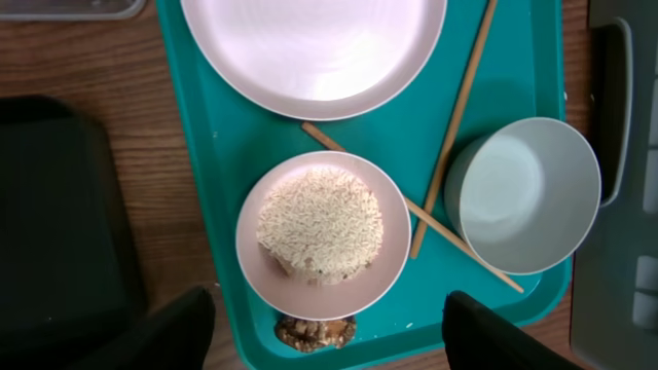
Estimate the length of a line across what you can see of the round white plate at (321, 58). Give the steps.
True size ≈ 15.5 cm
Opposite edges: (208, 60), (426, 60)
Size in pixels = 426 - 208 = 218 px
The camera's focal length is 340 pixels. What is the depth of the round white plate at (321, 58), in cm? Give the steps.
Distance = focal length * true size / size in pixels = 340 * 15.5 / 218 = 24.2 cm
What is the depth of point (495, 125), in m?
0.284
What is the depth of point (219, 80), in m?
0.245
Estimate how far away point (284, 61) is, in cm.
24.5
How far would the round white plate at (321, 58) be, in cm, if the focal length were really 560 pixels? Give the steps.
Distance = focal length * true size / size in pixels = 560 * 15.5 / 218 = 39.8 cm
